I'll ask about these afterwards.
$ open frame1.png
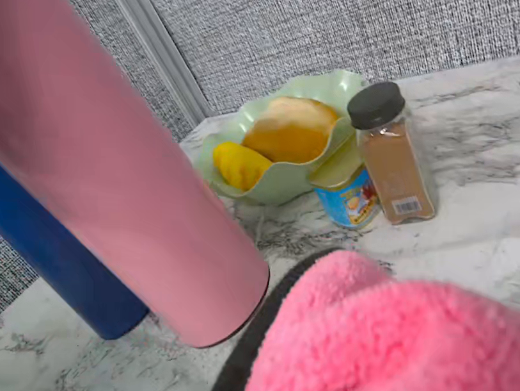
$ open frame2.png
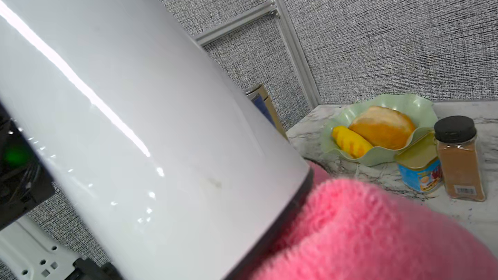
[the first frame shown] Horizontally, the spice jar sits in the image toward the right.
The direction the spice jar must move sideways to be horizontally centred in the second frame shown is left.
